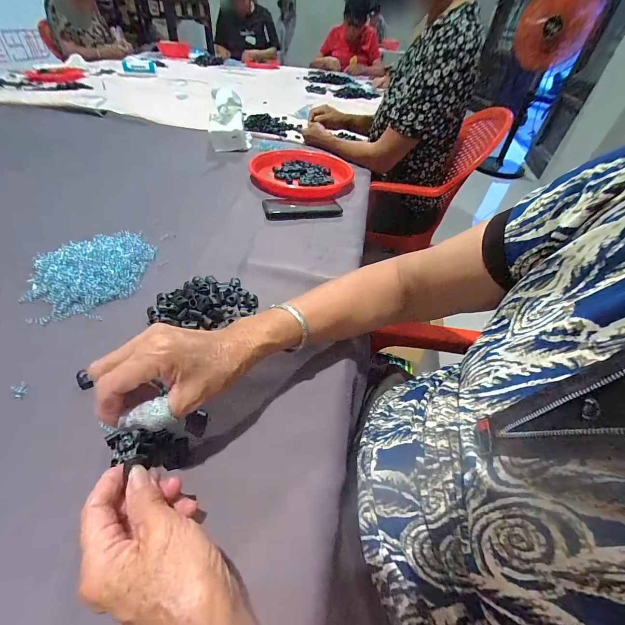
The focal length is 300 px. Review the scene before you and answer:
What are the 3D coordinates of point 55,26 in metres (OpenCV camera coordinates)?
(-1.444, -1.607, 1.693)

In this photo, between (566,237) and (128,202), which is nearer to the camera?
(566,237)

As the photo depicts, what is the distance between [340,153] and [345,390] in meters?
0.806

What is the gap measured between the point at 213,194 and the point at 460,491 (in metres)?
1.038

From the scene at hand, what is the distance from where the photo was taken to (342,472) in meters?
0.288

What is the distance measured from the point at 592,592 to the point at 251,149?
103.8cm

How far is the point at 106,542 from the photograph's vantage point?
0.604ft

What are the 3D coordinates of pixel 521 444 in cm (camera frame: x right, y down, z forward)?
(13.2, 8.3, 19.0)

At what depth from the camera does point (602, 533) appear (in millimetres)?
140

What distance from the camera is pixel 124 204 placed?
3.331 ft

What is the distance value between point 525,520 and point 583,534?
2.8 cm

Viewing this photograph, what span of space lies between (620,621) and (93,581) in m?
0.259

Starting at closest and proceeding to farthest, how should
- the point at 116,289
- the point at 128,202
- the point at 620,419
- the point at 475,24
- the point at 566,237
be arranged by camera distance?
the point at 620,419
the point at 566,237
the point at 116,289
the point at 475,24
the point at 128,202

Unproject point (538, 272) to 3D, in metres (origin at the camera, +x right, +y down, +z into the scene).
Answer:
(0.174, -0.031, 0.232)

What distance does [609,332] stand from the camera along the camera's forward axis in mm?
174

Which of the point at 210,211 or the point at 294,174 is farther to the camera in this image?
the point at 210,211

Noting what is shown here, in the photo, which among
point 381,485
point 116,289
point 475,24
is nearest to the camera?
point 381,485

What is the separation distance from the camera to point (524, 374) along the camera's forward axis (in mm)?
212

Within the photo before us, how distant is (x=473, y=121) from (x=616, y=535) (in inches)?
48.40

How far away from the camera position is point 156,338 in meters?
0.231

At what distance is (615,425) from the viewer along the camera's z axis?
0.151 meters

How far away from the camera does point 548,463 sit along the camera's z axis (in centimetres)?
17.0

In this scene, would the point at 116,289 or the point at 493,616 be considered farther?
the point at 116,289
